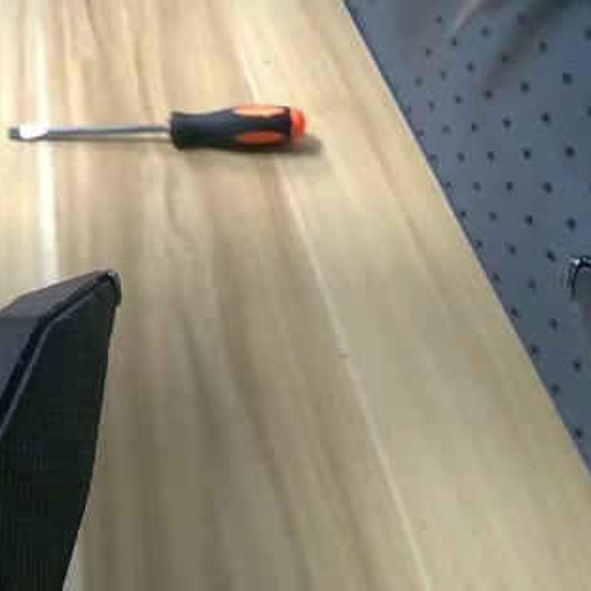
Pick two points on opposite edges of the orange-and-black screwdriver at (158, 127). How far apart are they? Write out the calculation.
Actual size ≈ 18.9 cm
Endpoints: (10, 127), (305, 127)
Size in pixels = 305 - 10 = 295 px
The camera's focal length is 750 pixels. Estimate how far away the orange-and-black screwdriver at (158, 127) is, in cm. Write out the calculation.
Distance from the camera = focal length * actual size / size in pixels = 750 * 18.9 / 295 = 48.1 cm
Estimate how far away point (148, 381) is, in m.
0.373
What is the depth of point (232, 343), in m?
0.393
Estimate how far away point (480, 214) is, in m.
0.441
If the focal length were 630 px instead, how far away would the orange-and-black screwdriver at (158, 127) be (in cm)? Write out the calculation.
Distance from the camera = focal length * actual size / size in pixels = 630 * 18.9 / 295 = 40.4 cm
